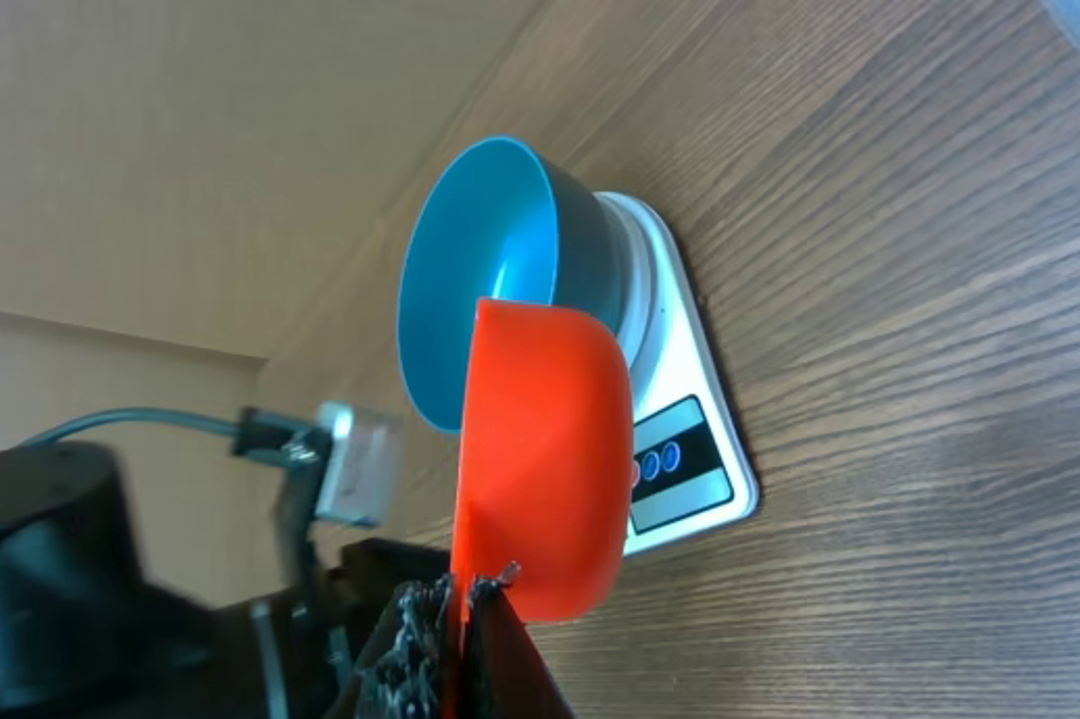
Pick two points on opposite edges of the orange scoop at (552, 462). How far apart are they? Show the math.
Actual size: about 2.9 cm
Opposite edges: (462, 455), (630, 469)
Size in pixels = sqrt((630 - 462)^2 + (469 - 455)^2) = 169 px
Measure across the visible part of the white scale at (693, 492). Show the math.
Actual size: about 16.1 cm
Opposite edges: (668, 231), (693, 532)
Size in pixels = sqrt((693 - 668)^2 + (532 - 231)^2) = 302 px
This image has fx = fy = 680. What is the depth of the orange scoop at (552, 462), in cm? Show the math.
Distance = focal length * actual size / size in pixels = 680 * 2.9 / 169 = 11.7 cm
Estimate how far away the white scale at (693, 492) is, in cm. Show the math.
Distance = focal length * actual size / size in pixels = 680 * 16.1 / 302 = 36.3 cm
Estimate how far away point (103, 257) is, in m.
0.777
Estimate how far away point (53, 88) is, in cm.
56.9
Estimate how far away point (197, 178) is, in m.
0.680
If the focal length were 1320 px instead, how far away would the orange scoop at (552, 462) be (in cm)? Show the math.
Distance = focal length * actual size / size in pixels = 1320 * 2.9 / 169 = 22.7 cm
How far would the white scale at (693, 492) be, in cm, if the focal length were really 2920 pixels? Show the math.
Distance = focal length * actual size / size in pixels = 2920 * 16.1 / 302 = 155.7 cm
